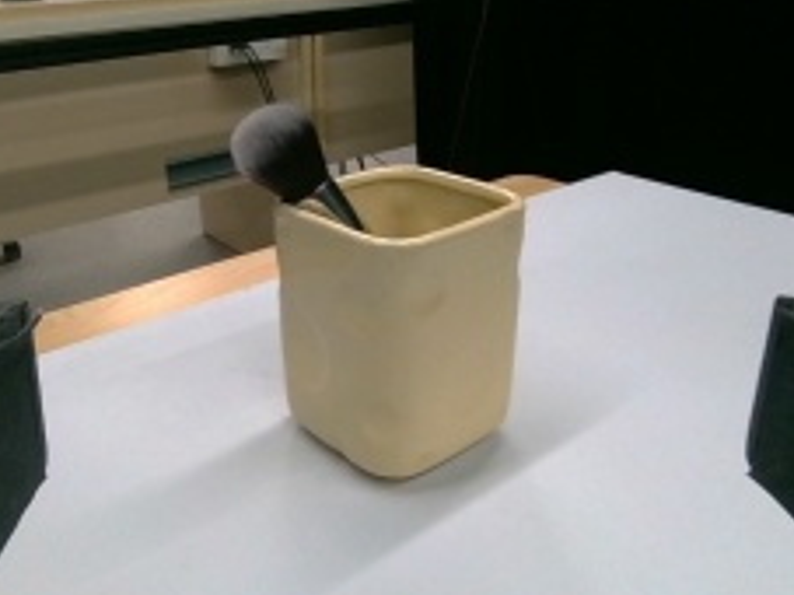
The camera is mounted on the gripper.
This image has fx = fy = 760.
Prompt: Scrolling through this picture from its lower end, which of the microphone or the cup do you come across first?
Response: The cup.

Prompt: If the cup were packed so it is in the same image column as the microphone, would that mean pushing it left?
Response: Yes.

Prompt: If the microphone were in the middle of the frame, which direction, left or right, would the camera turn to put the cup there instead?
Response: Right.

Prompt: Cropping away the lower part of the picture bit by bit, which of the cup or the microphone is the last to remain?
Response: The microphone.

